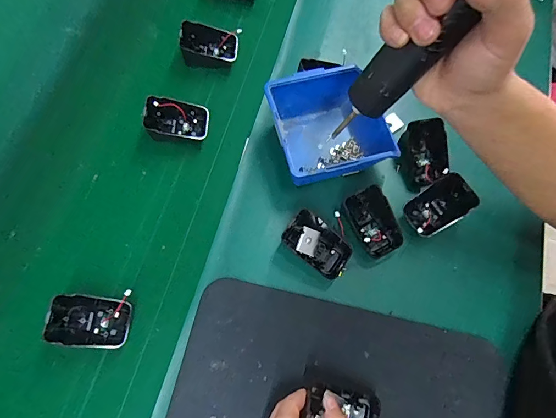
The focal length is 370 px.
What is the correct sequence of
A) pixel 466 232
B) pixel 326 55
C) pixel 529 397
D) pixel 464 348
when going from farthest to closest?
pixel 326 55 > pixel 466 232 > pixel 464 348 > pixel 529 397

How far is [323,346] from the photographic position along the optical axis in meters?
0.363

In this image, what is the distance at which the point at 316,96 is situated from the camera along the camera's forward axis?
424mm

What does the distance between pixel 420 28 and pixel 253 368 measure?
30.7 cm

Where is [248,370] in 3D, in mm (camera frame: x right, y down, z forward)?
(-28, 152, 349)

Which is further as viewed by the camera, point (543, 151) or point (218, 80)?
point (218, 80)

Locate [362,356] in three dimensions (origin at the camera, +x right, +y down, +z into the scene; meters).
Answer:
(0.082, 0.142, 0.361)

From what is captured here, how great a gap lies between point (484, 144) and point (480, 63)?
9.0 cm

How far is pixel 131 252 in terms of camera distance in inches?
15.60

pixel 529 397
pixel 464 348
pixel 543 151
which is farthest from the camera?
pixel 464 348

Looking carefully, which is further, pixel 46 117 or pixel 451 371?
pixel 46 117

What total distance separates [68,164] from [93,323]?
0.183 meters

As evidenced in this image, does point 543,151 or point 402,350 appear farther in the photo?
point 402,350

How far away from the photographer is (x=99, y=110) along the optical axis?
44.4 cm

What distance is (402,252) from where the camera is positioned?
1.315ft

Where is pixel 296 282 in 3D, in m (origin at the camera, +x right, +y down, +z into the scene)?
(0.019, 0.075, 0.384)

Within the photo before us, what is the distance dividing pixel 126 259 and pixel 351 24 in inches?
16.12

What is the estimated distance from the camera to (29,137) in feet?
1.402

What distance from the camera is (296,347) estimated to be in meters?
0.361

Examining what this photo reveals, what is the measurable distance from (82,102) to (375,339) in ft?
1.390

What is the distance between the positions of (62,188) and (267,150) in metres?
0.233

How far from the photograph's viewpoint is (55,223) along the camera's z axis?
40.5 centimetres

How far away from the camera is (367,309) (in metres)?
0.379
